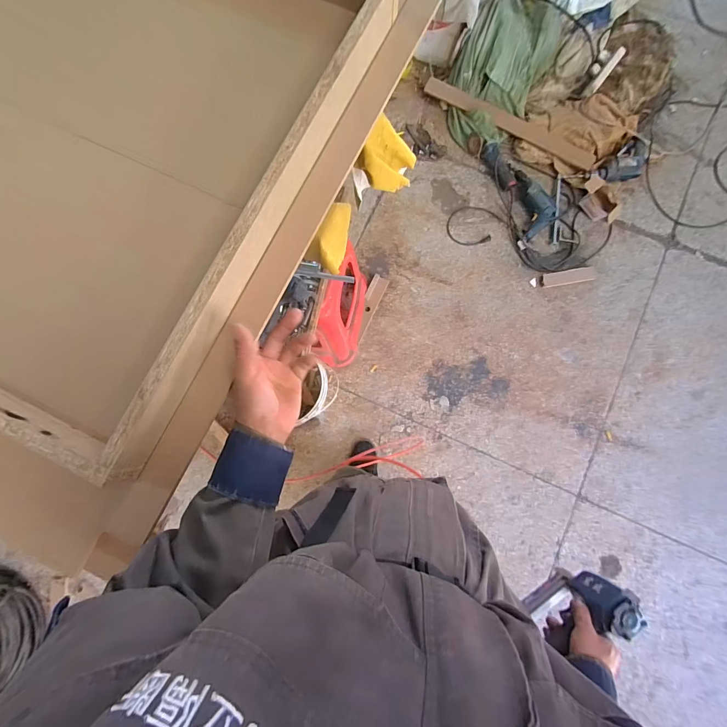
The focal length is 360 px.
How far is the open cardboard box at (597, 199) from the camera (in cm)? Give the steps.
Opposite edges: (595, 174), (595, 221)
Actual size ≈ 20.5 cm
Apparent size = 221 - 174 = 47 px
Depth = focal length * actual size / apparent size = 360 * 20.5 / 47 = 157.0 cm
